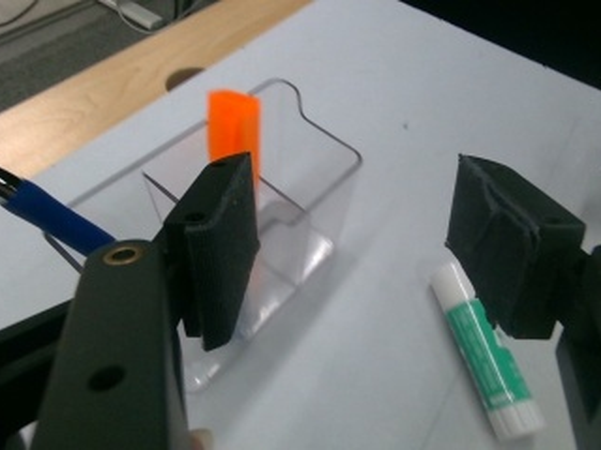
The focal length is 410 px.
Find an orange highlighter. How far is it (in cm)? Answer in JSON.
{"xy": [233, 107], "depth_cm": 17.1}
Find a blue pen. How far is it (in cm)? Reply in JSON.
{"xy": [15, 192], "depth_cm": 12.7}
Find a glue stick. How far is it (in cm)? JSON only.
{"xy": [509, 407], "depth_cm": 20.3}
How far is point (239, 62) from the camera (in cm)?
37.4
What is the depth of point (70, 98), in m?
0.35
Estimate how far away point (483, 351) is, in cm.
21.8
